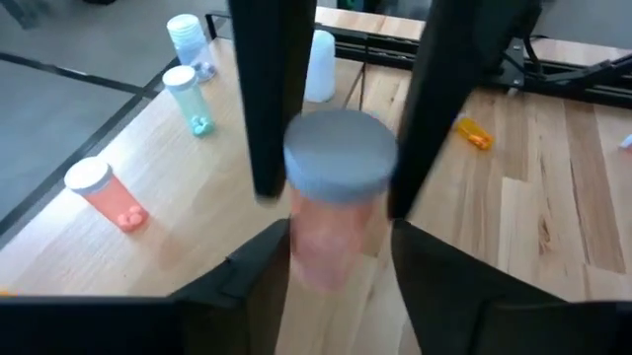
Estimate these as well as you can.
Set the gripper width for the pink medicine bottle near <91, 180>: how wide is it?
2.5 cm

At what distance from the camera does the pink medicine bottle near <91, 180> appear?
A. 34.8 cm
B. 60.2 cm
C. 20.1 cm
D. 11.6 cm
C. 20.1 cm

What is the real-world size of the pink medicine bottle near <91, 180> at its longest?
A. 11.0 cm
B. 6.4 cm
B. 6.4 cm

